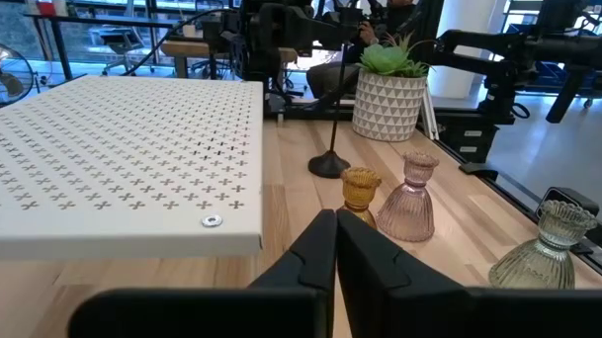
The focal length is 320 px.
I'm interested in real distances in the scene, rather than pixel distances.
**How far is the spot at pixel column 499, row 219 from the spot at pixel column 169, row 80? Roughly is fine. Use a full sentence.**
A string stretched from the spot at pixel column 499, row 219 to the spot at pixel column 169, row 80 would measure 48 cm.

**Give me the difference in range between the spot at pixel column 169, row 80 and the spot at pixel column 213, row 123, the first being farther. Roughly is fine. Use a full sentence.**
The spot at pixel column 169, row 80 is more remote from the camera than the spot at pixel column 213, row 123 by 13 cm.

**Which has the larger depth value, the spot at pixel column 499, row 219 or the spot at pixel column 136, row 44? Use a full sentence.**
Between the spot at pixel column 499, row 219 and the spot at pixel column 136, row 44, the one lying at greater depth is the spot at pixel column 136, row 44.

**How far back from the lens is the spot at pixel column 200, row 106? Roughly is fine. Use a full sentence.**
The image puts the spot at pixel column 200, row 106 at a depth of 32 cm.

**How much distance separates the camera from the spot at pixel column 570, row 239? Roughly is fine. Use a full sentence.**
Judging by eye, the spot at pixel column 570, row 239 is 27 cm from the camera.

**What's the z-distance of the spot at pixel column 160, row 269 from the camera? Roughly is fine. Use a full sentence.**
In this image, the depth of the spot at pixel column 160, row 269 is roughly 32 cm.

**How far is the spot at pixel column 160, row 269 away from the spot at pixel column 213, row 123? Roughly is fine. Use a full sentence.**
The spot at pixel column 160, row 269 and the spot at pixel column 213, row 123 sit about 16 cm from each other.

